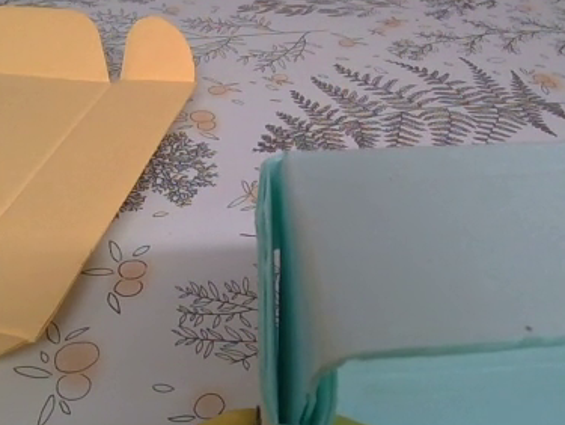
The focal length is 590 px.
what is distance of the surface at (146, 51) to the camera
=> Estimated at 10.8 in.
what is distance of the surface at (70, 389) to the camera
=> Estimated at 6.4 in.
what is distance of the surface at (494, 51) to the camera
=> Estimated at 13.3 in.
what is distance of the surface at (101, 296) to the camera
=> Estimated at 7.5 in.
what is distance of the surface at (359, 3) to the camera
=> Estimated at 14.8 in.
